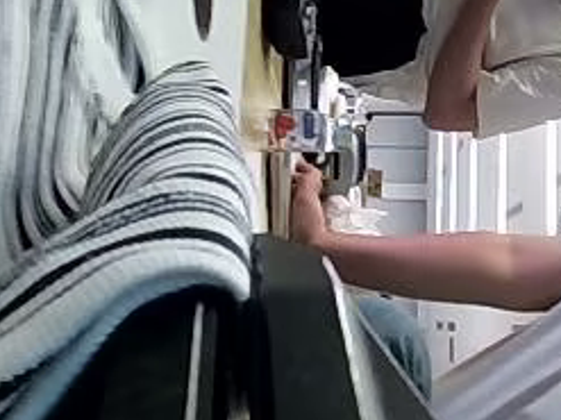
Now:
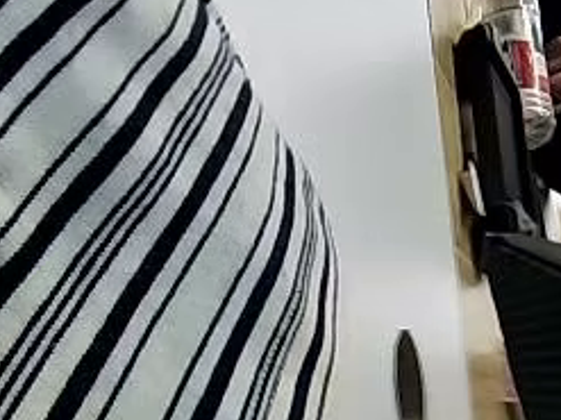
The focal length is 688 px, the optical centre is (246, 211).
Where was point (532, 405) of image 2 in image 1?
on the gripper
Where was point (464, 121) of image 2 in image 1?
out of view
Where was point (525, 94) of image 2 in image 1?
out of view
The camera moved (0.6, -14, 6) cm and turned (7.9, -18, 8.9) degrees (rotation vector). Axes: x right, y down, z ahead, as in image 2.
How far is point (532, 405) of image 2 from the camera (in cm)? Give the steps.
In image 1: it moves with the camera, so can't triangulate
Depth ≈ 8.7 cm
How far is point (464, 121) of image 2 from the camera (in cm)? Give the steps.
In image 1: out of view, so can't triangulate
Depth ≈ 54.7 cm
